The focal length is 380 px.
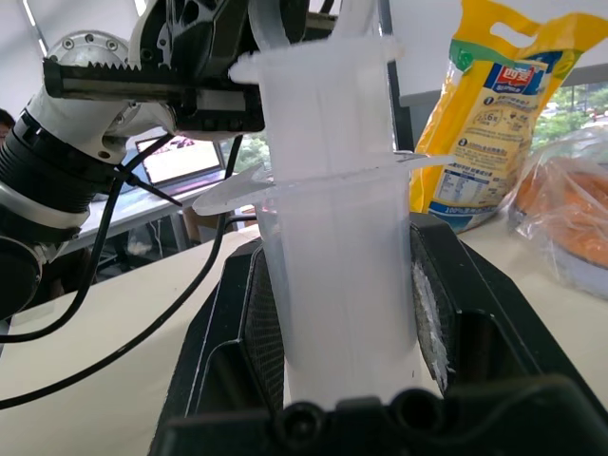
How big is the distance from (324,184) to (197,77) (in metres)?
0.08

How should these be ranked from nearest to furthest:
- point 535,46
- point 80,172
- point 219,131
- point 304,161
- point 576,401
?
1. point 576,401
2. point 304,161
3. point 219,131
4. point 80,172
5. point 535,46

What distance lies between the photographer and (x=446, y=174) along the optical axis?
0.44m

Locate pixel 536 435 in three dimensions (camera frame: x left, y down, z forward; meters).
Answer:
(-0.032, 0.028, 0.050)

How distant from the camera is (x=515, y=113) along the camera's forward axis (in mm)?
394

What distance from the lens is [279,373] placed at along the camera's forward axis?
7.7 cm

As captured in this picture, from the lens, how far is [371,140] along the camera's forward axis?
0.239 feet

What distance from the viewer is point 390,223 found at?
0.07 m

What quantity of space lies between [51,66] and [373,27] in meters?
0.10

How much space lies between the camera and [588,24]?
1.142 feet

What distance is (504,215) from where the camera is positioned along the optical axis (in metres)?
0.47

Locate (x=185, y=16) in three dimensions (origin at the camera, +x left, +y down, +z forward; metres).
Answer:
(0.038, -0.070, 0.124)

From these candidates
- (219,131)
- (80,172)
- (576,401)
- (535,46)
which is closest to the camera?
(576,401)

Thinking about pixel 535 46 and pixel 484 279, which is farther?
pixel 535 46

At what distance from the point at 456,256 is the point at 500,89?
389 mm

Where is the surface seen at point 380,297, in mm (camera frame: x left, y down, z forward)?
(-17, 15, 78)

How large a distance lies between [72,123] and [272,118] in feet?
0.60

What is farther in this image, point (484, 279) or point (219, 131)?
point (219, 131)

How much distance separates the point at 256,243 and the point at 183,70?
7.9cm

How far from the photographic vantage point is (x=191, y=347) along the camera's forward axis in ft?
0.20

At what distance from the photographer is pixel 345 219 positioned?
72 millimetres

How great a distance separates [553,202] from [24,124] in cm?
41.5

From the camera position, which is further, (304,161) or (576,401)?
(304,161)
